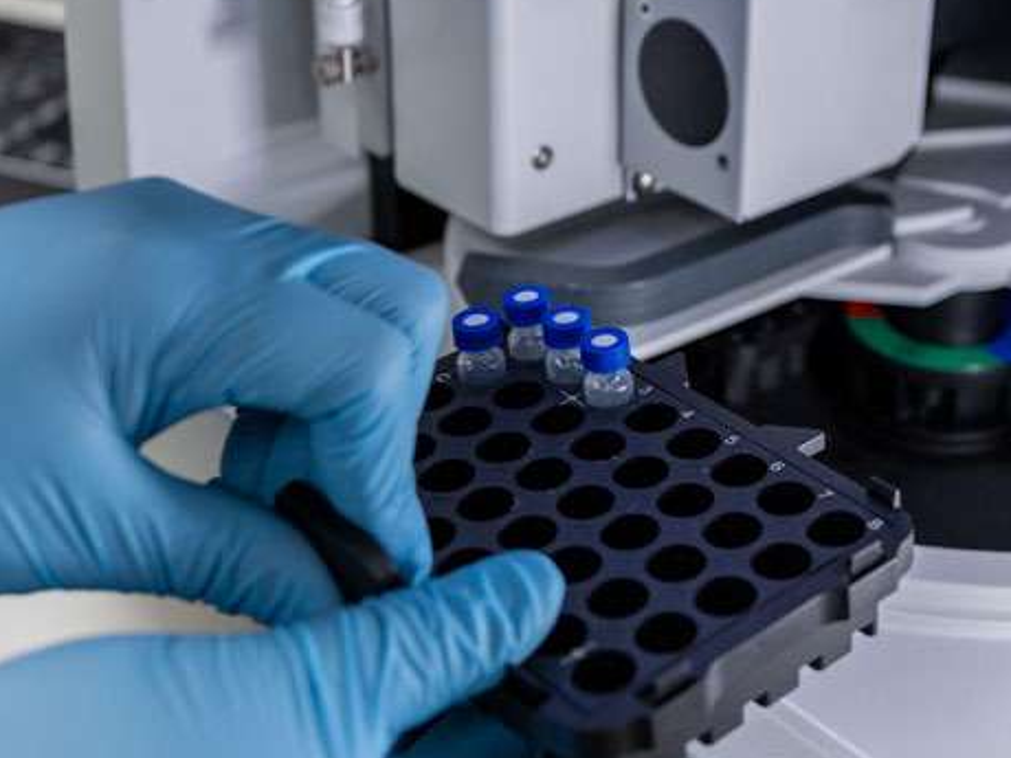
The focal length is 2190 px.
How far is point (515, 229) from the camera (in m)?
0.565
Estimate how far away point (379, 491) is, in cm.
42.7
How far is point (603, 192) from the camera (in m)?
0.586
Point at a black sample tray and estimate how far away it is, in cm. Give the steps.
Position in the image: (653, 559)
Edges: (418, 453), (847, 644)
Size in the image = sqrt((847 - 418)^2 + (644 - 453)^2) = 470 px
Physical size: about 9.2 cm
Depth = focal length * physical size / size in the image = 2190 * 9.2 / 470 = 42.9 cm
